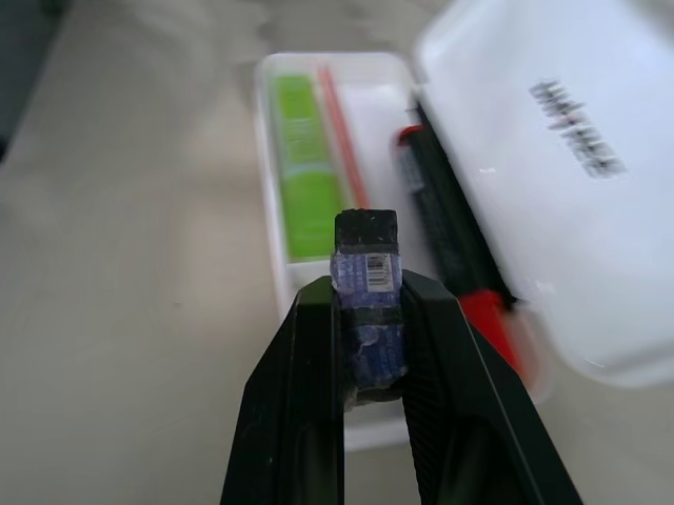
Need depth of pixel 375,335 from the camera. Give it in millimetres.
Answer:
78 millimetres
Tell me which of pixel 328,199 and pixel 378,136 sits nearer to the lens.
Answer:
pixel 328,199
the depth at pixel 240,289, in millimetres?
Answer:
163 millimetres
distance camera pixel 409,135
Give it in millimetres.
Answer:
205 millimetres
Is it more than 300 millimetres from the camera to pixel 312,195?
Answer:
no
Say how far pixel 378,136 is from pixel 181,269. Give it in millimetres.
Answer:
121 millimetres
